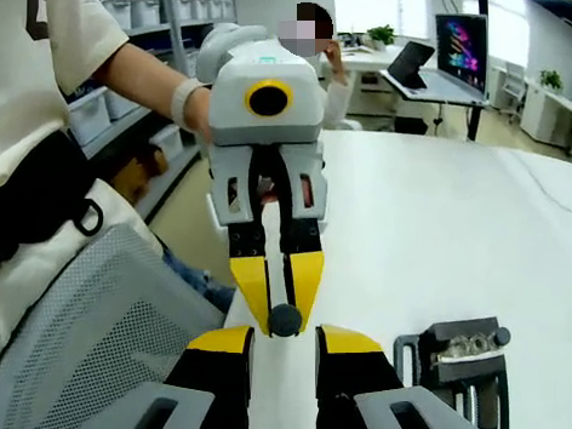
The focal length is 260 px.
what is distance of pixel (370, 86) to the camera
[millimeters] approx. 3355 mm
Can you estimate how far the stopper seen at (282, 321) is from pixel (171, 55)? [millimeters] approx. 2155 mm
Is it pixel (144, 405) or the stopper seen at (282, 321) that's farther from the camera? the stopper seen at (282, 321)
